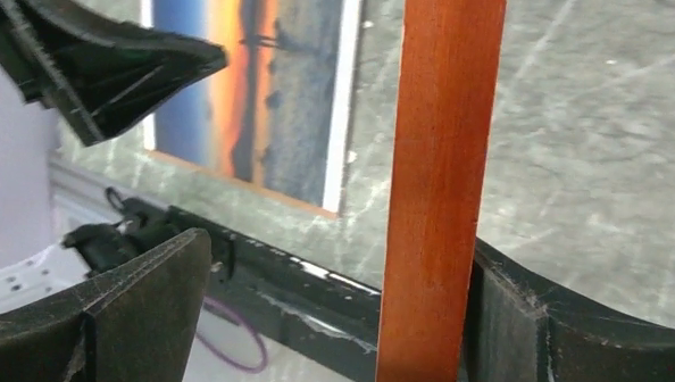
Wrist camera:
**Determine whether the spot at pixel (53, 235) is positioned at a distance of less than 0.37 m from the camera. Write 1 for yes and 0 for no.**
0

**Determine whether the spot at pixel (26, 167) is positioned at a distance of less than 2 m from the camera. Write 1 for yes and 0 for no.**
1

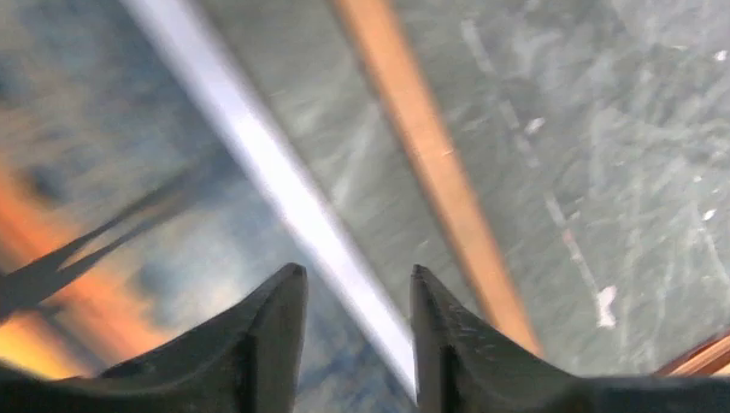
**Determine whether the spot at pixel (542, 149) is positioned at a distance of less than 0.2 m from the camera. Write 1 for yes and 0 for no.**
0

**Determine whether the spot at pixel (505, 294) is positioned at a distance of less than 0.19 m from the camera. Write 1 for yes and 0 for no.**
0

